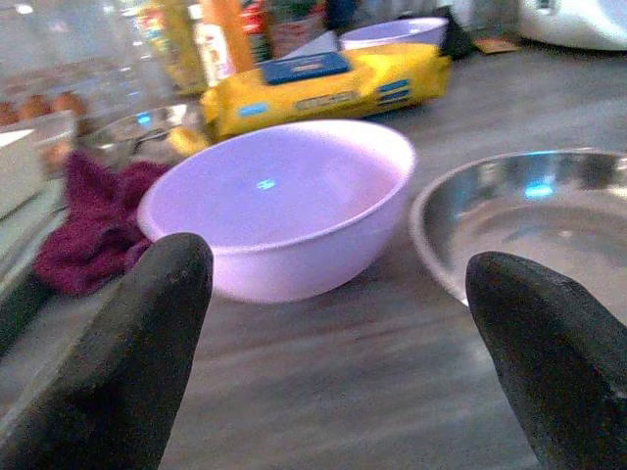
### Tell me how far into the scene the point at 339,335 sits, measured from the camera. Answer in cm. Just the number.
19.0

### I want to know how far the lilac bowl seen at 278,206 is from the camera. Answer in cm. Just the number.
25.2

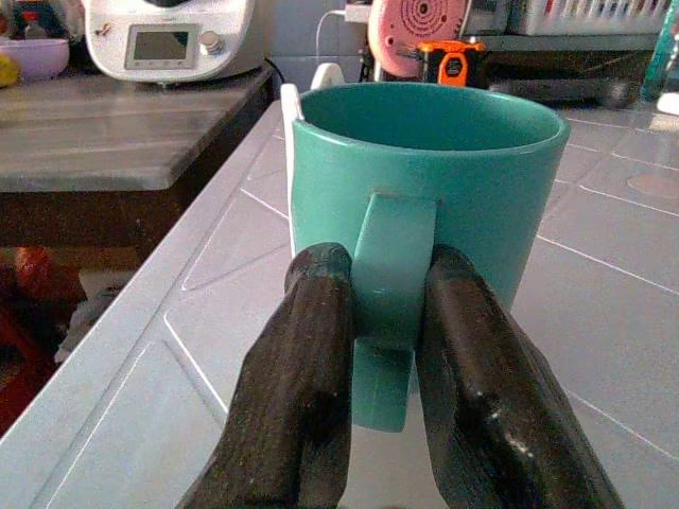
### Tell me how far into the scene the mug seen at 424,203 sits, measured from the camera. Answer in cm. Just the number.
9.5

### I want to know how far the point at 371,215 is from the camera. Answer in cm. Just the number.
9.3

